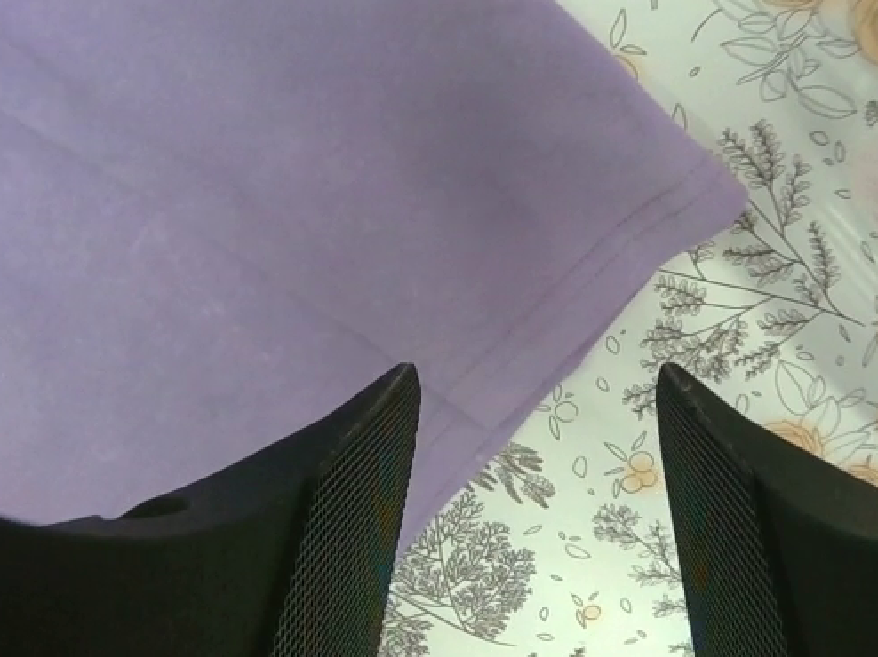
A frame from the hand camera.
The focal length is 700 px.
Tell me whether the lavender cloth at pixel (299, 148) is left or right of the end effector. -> left
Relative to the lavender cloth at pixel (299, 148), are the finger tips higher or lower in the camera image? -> lower
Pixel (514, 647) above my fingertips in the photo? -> no
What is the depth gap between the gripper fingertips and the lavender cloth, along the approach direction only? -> roughly 7.9 centimeters
